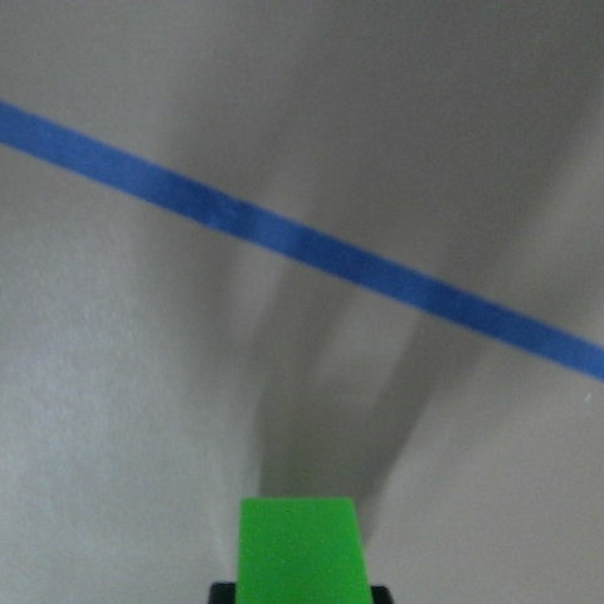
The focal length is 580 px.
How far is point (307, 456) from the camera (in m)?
0.189
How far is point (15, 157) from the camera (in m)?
0.153
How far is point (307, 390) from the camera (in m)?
0.181
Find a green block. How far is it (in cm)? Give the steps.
Location: (298, 544)
Endpoints: (239, 551), (361, 551)
Apparent span = 361 - 239 = 122 px
Real span ~ 3.0 cm
Depth = focal length * real span / apparent span = 580 * 3.0 / 122 = 14.3 cm
